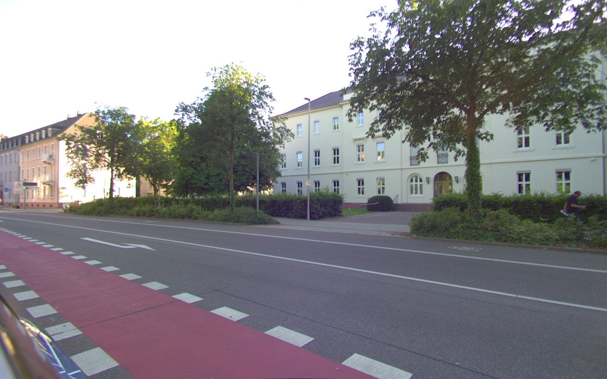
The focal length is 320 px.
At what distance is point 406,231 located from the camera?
49.6 ft

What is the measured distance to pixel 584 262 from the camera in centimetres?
730

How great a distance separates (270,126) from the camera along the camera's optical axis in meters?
18.7

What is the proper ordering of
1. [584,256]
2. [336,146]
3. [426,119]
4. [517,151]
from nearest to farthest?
1. [584,256]
2. [426,119]
3. [517,151]
4. [336,146]

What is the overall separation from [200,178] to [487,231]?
27414 millimetres

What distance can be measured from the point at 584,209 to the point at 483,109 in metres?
5.97

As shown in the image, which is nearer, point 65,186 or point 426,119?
point 426,119

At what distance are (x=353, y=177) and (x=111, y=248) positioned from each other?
103 ft

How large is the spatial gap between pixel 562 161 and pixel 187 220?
29.5 m

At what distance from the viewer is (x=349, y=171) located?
38439 mm

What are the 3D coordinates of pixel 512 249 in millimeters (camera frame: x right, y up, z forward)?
(6476, -1785, 9572)

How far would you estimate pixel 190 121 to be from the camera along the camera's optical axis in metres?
21.5

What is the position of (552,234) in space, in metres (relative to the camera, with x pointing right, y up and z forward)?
(8.09, -1.43, 10.07)

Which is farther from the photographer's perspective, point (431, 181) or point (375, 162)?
point (375, 162)

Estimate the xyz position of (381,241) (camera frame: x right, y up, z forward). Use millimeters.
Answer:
(2950, -1826, 11200)

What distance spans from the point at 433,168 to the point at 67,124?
214 ft

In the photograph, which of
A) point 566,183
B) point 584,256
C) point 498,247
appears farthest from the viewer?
point 566,183

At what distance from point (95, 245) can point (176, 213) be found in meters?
12.9

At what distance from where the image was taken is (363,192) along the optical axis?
3713 centimetres

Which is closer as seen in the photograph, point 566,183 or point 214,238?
point 214,238

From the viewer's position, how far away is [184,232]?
553 inches

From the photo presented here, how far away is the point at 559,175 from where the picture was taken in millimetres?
25820

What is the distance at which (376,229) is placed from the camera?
16308mm
